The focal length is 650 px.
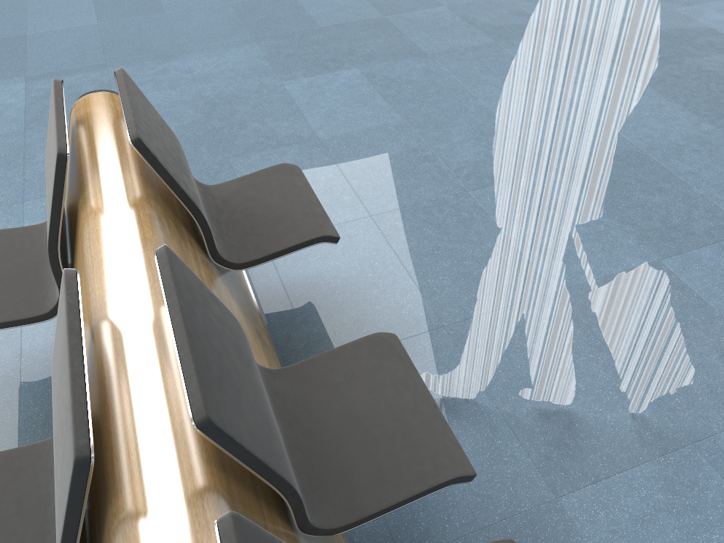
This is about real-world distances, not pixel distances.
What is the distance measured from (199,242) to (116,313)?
698 mm

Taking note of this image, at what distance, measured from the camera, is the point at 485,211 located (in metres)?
2.93

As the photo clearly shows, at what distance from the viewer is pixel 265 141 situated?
3.43m

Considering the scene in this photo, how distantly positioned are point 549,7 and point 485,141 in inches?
83.0

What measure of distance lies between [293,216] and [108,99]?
2.34ft

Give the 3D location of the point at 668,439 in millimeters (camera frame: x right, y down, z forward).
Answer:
(961, 527, 2023)

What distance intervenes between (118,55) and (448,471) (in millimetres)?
3842

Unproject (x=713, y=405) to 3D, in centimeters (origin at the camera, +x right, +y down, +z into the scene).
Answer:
(115, 44, 211)

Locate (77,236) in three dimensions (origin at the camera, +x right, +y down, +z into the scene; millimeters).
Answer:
(-791, -97, 1800)

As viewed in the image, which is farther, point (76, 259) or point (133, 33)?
point (133, 33)

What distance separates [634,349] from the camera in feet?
6.25

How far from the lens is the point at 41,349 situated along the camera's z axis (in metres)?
2.37

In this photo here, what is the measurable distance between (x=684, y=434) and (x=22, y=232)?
7.56ft

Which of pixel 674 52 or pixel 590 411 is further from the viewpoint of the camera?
pixel 674 52

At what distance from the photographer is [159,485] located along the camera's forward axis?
1.08 meters

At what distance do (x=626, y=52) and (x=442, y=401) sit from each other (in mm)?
1239

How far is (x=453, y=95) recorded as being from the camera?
3768mm

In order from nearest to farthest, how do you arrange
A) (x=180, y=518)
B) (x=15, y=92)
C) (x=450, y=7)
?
1. (x=180, y=518)
2. (x=15, y=92)
3. (x=450, y=7)

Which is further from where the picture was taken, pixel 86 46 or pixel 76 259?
pixel 86 46

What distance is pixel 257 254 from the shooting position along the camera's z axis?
214cm

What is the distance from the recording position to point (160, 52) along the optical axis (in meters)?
4.33

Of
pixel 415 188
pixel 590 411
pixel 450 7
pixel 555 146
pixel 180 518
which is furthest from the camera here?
pixel 450 7

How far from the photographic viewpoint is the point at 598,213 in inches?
63.2
